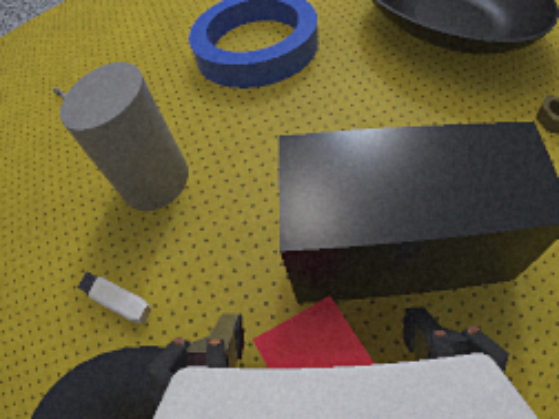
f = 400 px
Tell me the distance from the viewpoint to the nut at (551, 120). No need to be exact.
23 cm
Do you think the plug at (116, 298) or the block at (313, 340) is closer to the camera?
the block
Give the depth of the cylinder at (125, 136) relative to the camera. No need to be exact.
19 cm
What's the distance to the surface at (5, 362) from the camera position? No need to be exact.
21 cm
Estimate depth: the surface at (123, 109). No need to be exact.
18 cm
